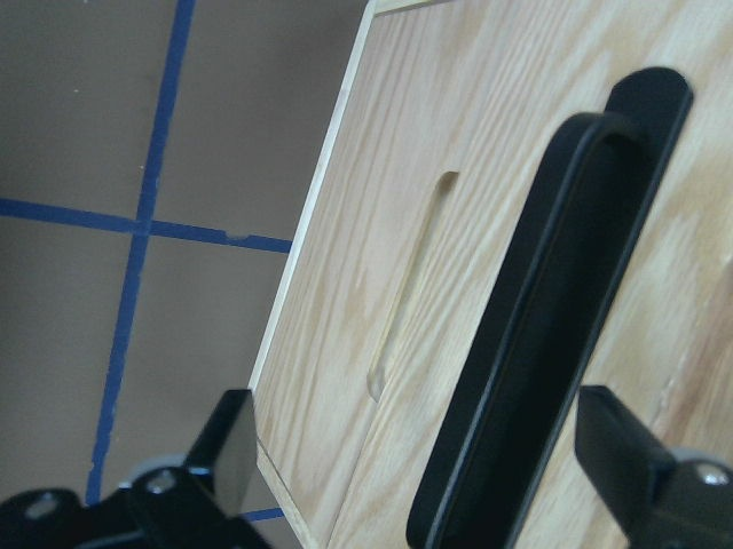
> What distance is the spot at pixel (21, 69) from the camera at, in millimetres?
288 millimetres
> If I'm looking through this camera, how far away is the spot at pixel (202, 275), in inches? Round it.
15 inches
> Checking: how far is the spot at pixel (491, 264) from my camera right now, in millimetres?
223 millimetres
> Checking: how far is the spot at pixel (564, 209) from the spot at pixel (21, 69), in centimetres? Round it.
29 centimetres
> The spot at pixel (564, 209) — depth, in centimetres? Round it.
16 centimetres
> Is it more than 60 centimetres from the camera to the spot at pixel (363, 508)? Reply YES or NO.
NO
